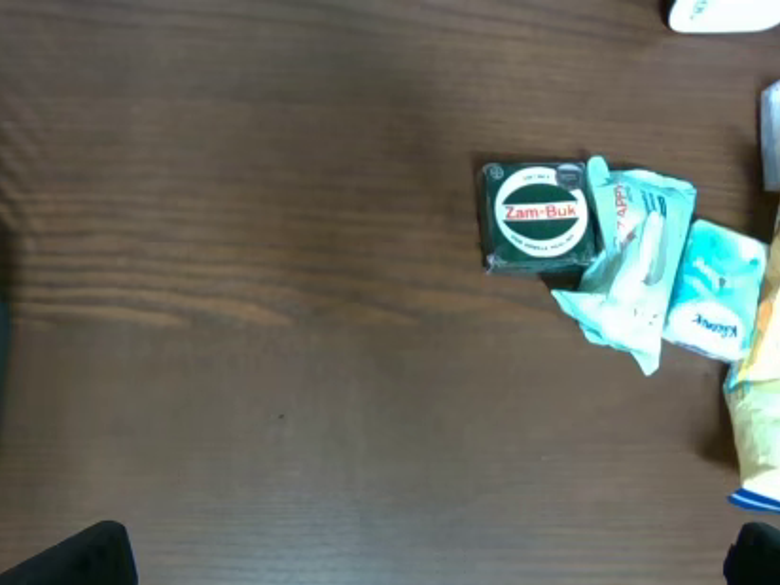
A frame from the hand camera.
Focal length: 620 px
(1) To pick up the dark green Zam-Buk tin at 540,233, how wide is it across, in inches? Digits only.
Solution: 2.5
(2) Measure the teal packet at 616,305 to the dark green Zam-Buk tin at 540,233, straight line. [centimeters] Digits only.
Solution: 6.0
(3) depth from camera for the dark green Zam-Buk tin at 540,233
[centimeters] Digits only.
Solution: 36.0
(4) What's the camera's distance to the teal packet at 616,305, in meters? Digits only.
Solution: 0.347
